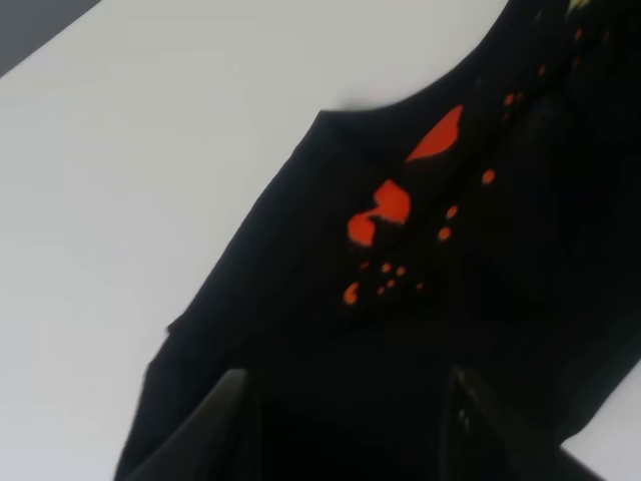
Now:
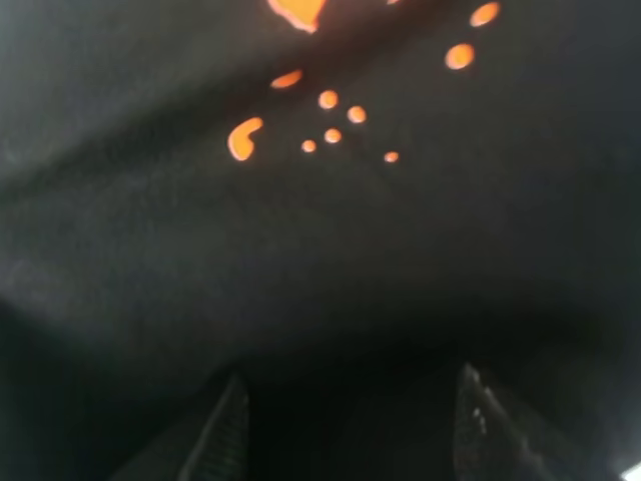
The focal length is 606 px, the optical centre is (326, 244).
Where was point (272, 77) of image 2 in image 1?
[359, 264]
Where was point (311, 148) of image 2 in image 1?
[382, 290]
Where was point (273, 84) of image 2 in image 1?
[360, 267]
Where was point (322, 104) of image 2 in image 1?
[383, 270]
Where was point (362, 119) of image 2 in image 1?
[403, 272]
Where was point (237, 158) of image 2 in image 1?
[350, 303]
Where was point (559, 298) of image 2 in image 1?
[526, 342]
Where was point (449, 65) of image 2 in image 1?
[440, 239]
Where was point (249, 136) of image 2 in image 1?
[354, 291]
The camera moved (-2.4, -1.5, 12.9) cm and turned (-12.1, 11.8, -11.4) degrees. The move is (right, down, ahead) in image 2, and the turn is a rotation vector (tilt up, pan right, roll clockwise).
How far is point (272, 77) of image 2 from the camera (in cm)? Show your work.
Same point in image 1: (359, 264)
Lens distortion: small
Without the rotation = (359, 264) rotated by (12.1, -11.8, 11.4) degrees = (242, 128)
Shift in y = 128 - 77 = 51 px
Pixels from centre = 128 - 244 = -116 px
Depth = (focal length · move down - pixels from centre · move ahead) / shift = (606 · (-1.5) - (-116) · 12.9) / 51 = (-909 - (-1496.4)) / 51 = 587.4 / 51 = 11.5 cm
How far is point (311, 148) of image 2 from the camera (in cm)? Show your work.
Same point in image 1: (382, 290)
Lens distortion: small
Without the rotation = (382, 290) rotated by (12.1, -11.8, 11.4) degrees = (260, 160)
Shift in x = 260 - 311 = -51 px
Pixels from centre = 260 - 326 = -66 px
Depth = (focal length · move right - pixels from centre · move ahead) / shift = (606 · (-2.4) - (-66) · 12.9) / (-51) = (-1454.4 - (-851.4)) / (-51) = -603 / (-51) = 11.8 cm
